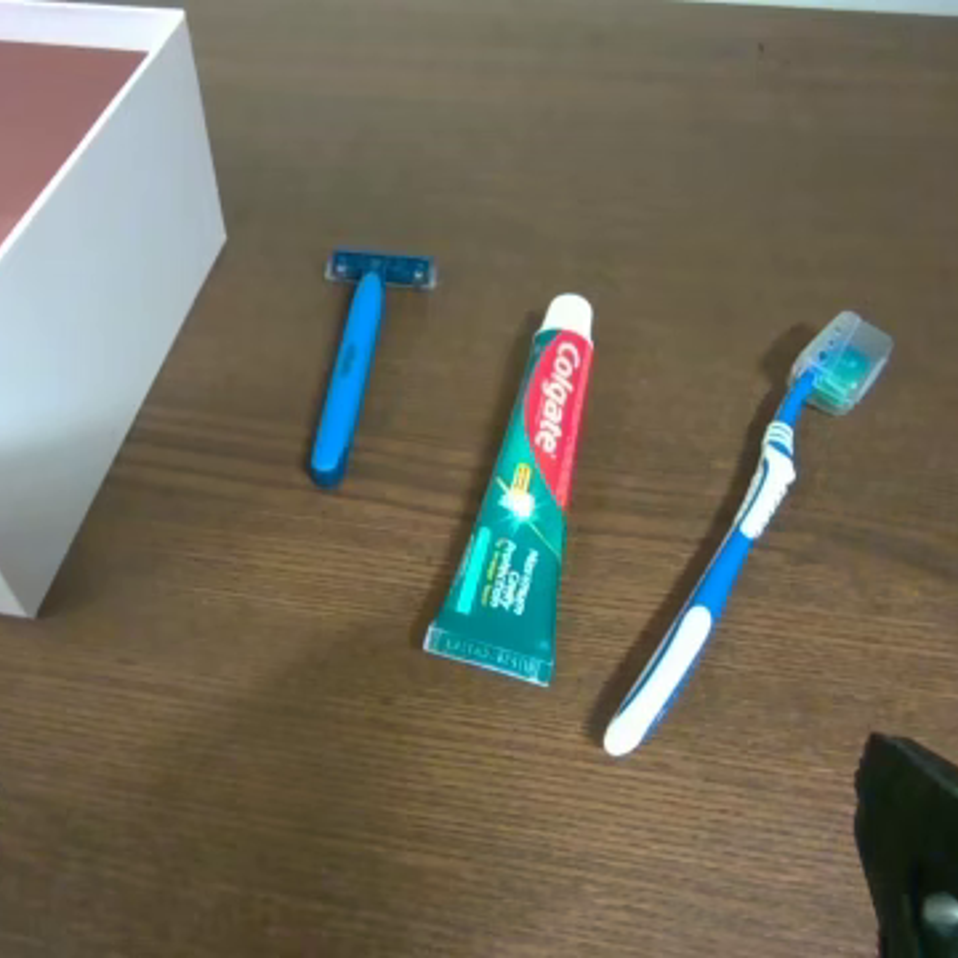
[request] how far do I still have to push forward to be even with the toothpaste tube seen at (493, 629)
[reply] The toothpaste tube is 124 millimeters ahead.
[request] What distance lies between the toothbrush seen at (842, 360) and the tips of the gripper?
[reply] The gap is 264 millimeters.
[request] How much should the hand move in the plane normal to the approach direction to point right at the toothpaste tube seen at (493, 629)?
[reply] It's 25 millimeters to the right and 64 millimeters down in the gripper's frame.
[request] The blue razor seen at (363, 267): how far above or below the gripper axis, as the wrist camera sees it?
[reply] Nudge it 4 millimeters up.
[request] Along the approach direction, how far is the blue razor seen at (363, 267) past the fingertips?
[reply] Looks like 273 millimeters.
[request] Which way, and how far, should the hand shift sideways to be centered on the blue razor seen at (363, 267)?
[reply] I'd say 16 millimeters to the left.
